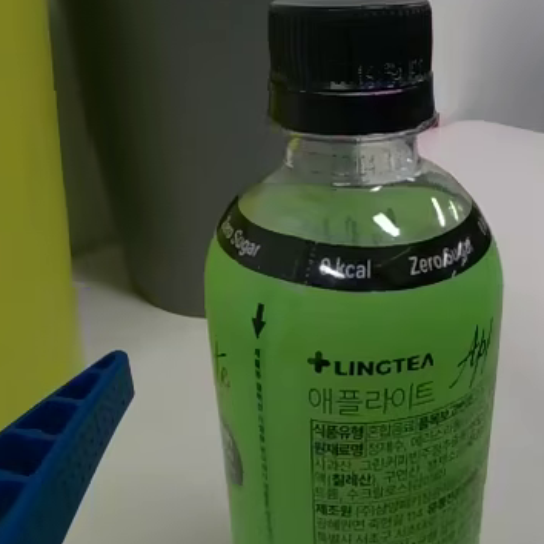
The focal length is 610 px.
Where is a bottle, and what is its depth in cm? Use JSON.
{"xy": [354, 328], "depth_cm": 10.2}
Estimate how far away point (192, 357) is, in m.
0.345
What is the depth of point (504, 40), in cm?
81.2
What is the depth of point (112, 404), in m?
0.134
